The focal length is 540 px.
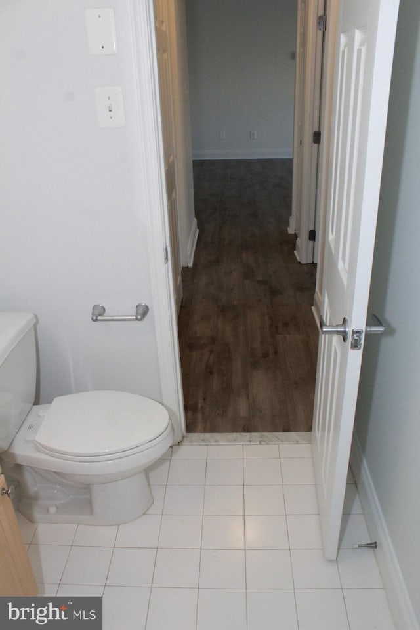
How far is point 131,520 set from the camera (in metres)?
1.90

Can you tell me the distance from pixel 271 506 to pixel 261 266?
91.6 inches

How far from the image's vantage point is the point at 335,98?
5.26ft

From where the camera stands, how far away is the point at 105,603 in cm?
163

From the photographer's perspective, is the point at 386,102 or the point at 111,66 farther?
the point at 111,66

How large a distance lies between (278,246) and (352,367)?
122 inches

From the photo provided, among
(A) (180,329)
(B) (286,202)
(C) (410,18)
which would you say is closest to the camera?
(C) (410,18)

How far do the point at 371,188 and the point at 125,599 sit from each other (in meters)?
1.38

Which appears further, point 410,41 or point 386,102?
point 410,41

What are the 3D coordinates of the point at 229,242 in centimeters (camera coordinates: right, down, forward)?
(16, -61, 449)

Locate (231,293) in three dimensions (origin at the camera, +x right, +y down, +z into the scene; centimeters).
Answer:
(14, -15, 360)

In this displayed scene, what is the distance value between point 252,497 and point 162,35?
2303mm

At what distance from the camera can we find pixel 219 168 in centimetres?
697

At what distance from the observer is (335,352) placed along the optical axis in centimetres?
158

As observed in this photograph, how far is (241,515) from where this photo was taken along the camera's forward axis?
75.0 inches

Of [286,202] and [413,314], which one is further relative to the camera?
[286,202]

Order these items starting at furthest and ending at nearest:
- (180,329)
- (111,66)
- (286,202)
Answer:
(286,202) > (180,329) > (111,66)

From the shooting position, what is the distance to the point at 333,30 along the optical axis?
2584mm

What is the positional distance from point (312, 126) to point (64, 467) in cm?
266

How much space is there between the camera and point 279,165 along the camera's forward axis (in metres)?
7.01

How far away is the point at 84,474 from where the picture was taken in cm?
169

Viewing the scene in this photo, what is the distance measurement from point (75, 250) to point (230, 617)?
4.20 ft

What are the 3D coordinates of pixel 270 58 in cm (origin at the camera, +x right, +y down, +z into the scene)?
(76, -325, 678)
